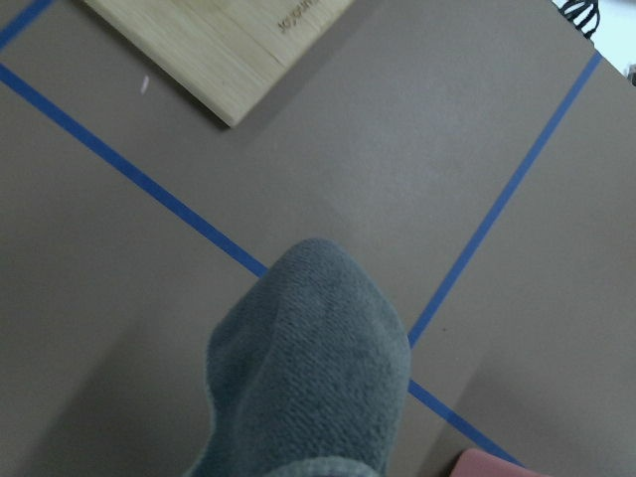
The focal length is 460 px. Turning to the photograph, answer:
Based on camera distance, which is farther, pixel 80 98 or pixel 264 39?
pixel 264 39

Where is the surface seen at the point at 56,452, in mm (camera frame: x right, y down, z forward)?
(-181, 149, 315)

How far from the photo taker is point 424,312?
398 millimetres

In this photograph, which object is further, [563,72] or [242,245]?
[563,72]

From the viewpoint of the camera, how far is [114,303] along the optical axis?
1.101ft

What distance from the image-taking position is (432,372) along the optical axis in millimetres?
394

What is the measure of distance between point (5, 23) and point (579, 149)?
515 mm

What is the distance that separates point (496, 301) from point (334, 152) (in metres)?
0.20

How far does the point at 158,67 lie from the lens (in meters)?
0.36

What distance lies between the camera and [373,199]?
0.40 metres

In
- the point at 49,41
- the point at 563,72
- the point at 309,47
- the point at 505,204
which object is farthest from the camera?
the point at 563,72

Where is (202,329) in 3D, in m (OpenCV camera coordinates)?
(-0.089, 0.070, 0.349)

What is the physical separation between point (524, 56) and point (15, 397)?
52.4 cm

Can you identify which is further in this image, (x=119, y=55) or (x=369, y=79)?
(x=369, y=79)

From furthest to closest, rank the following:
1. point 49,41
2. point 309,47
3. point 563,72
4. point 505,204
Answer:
point 563,72, point 505,204, point 309,47, point 49,41

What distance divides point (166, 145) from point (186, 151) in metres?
0.01

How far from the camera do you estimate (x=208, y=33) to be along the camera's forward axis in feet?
1.18

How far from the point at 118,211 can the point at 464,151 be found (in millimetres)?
303

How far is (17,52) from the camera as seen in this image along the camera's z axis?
1.103ft

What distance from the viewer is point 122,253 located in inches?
13.41

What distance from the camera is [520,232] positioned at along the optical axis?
43.3 cm

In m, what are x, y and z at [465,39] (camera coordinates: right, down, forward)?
(0.141, -0.190, 0.441)

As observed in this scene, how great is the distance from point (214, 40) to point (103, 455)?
1.046 ft
